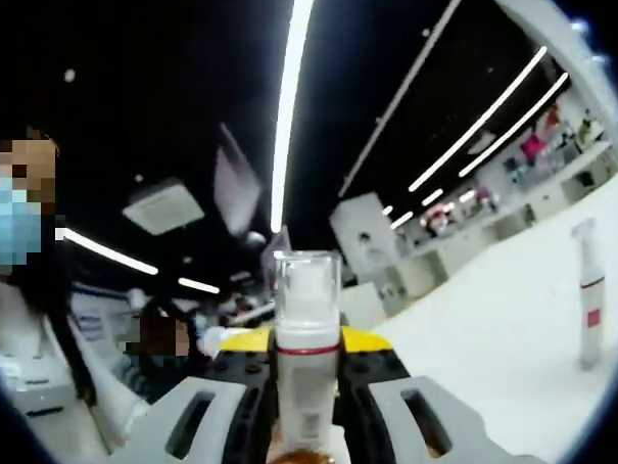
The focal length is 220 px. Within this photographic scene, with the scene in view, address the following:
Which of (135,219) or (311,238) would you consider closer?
(135,219)

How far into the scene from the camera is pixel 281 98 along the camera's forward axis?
69.90 inches

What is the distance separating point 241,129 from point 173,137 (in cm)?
84.2

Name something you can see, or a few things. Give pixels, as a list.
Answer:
- clear pump bottle [306, 349]
- bench [494, 337]

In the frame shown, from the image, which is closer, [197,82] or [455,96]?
[197,82]

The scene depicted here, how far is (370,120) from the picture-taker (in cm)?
285.0

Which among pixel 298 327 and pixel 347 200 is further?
pixel 347 200

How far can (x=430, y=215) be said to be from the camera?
4.678 m

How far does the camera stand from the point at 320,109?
2.528 metres

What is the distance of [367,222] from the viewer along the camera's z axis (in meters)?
4.659

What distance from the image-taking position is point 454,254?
235.5 cm

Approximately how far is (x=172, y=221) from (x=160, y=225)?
25.2 centimetres

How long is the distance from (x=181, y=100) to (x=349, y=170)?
3160 millimetres

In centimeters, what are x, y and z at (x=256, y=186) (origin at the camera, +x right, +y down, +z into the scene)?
(-17.9, -15.7, 72.1)

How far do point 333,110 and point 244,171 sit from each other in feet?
7.840

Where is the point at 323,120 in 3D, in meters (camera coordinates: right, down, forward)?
(0.198, -1.552, 2.722)

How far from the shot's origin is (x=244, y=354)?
78mm

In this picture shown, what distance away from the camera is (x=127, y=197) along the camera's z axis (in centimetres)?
232.2
